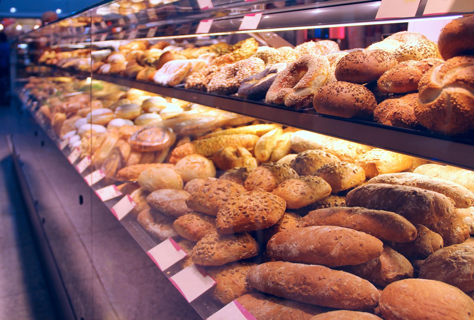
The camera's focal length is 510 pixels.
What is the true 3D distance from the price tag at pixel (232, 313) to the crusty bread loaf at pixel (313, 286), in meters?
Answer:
approx. 0.136 meters
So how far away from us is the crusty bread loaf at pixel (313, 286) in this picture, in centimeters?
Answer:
approx. 68.5 centimeters
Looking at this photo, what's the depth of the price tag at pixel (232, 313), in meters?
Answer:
approx. 0.748 meters
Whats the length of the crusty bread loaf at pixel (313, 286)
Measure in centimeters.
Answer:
approx. 17.8 centimeters
